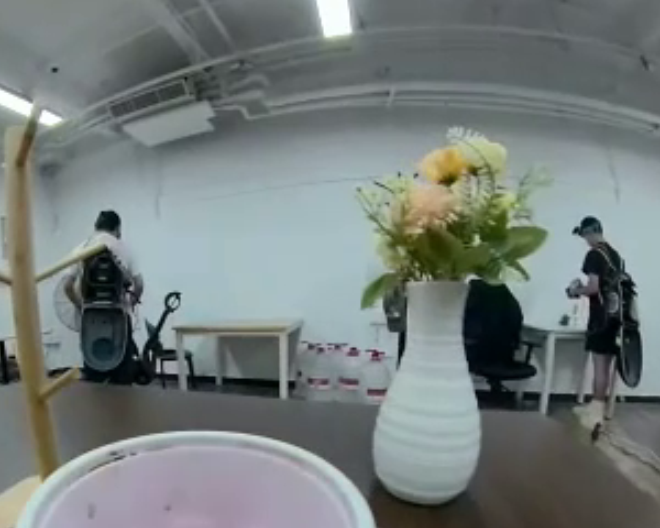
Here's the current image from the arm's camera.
Operator: Is the surface at <225, 67> or the surface at <141, 161> the nearer one?
Robot: The surface at <225, 67>.
Operator: Is the surface at <71, 342> or the surface at <388, 460> the nearer one?
Robot: The surface at <388, 460>.
Operator: Is the surface at <40, 139> or the surface at <89, 410> the nearer one?
Robot: The surface at <89, 410>.
Operator: From this vantage point, how far off is the surface at <183, 293>? Report lengths in meters.
Robot: 3.41 meters.
